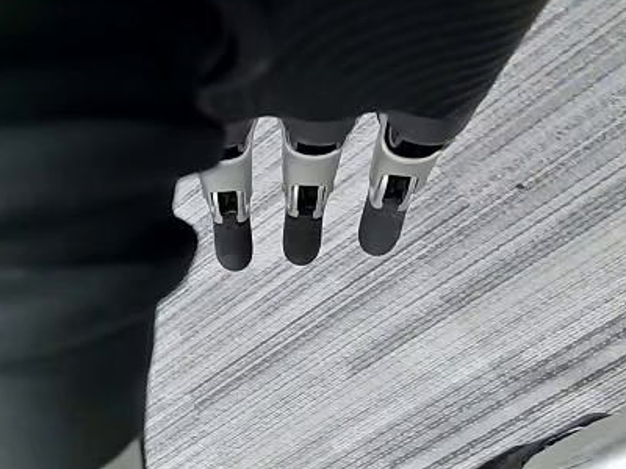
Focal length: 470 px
Depth difference? the spot at pixel (365, 107) vs. the spot at pixel (356, 35).
20 millimeters
what is distance of the spot at pixel (136, 327) to the camera
A: 58 millimeters
B: 119 millimeters
A: 58 millimeters
The spot at pixel (546, 297) vs the spot at pixel (227, 318): is the first one farther from the camera?
A: Yes
B: No
B: No
Does the spot at pixel (82, 405) appear deeper in the image than the spot at pixel (402, 444)?
A: Yes
B: No
B: No
Give an estimate of the distance between the spot at pixel (227, 318) and the spot at pixel (356, 35).
A: 303 millimeters
B: 592 millimeters
C: 155 millimeters
D: 79 millimeters
B: 592 millimeters
how far the spot at pixel (82, 405) from the spot at pixel (546, 297)
A: 558 millimeters
B: 389 millimeters
C: 271 millimeters
A: 558 millimeters
